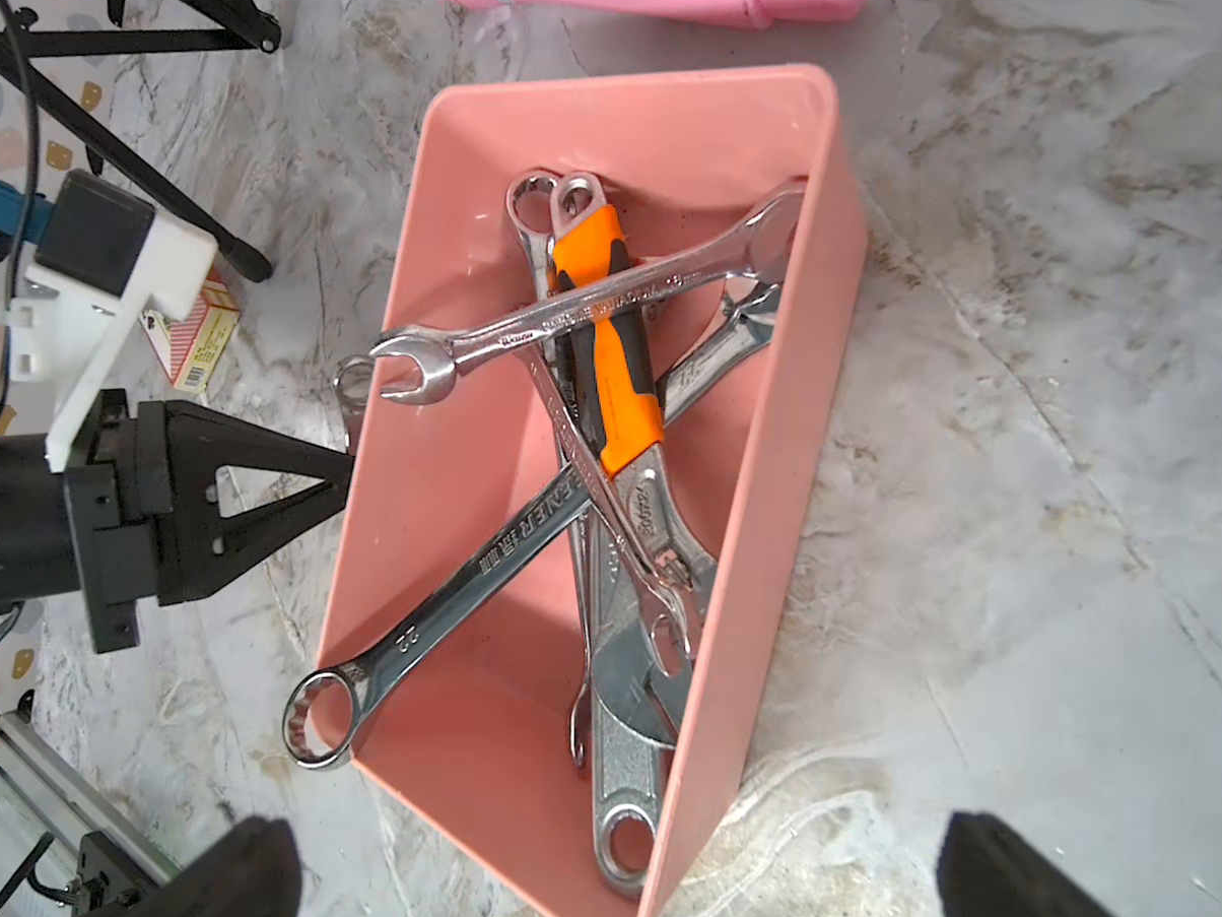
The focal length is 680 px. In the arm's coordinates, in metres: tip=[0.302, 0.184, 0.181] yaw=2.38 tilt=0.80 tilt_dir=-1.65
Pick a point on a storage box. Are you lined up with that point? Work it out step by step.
Storage box: at (693, 140)
Going straight down, the gripper lands at: (893, 677)
Error right in the picture ~ -0.041 m
Error up in the picture ~ 0.164 m
Picture right, in the arm's axes = (cos(yaw), sin(yaw)) = (cos(2.38), sin(2.38)) = (-0.724, 0.690)
Picture up, in the arm's axes = (-sin(yaw), cos(yaw)) = (-0.690, -0.724)
Move = error right * picture right + error up * picture up = -0.041 * (-0.724, 0.690) + 0.164 * (-0.690, -0.724) = (-0.083, -0.147) m
Target = tip + move = (0.302, 0.184) + (-0.083, -0.147) = (0.219, 0.037) m
Distance to move = sqrt((-0.083)**2 + (-0.147)**2) = 0.169 m
Lined up (within 0.02 m)? 0.169 >= 0.02, so no
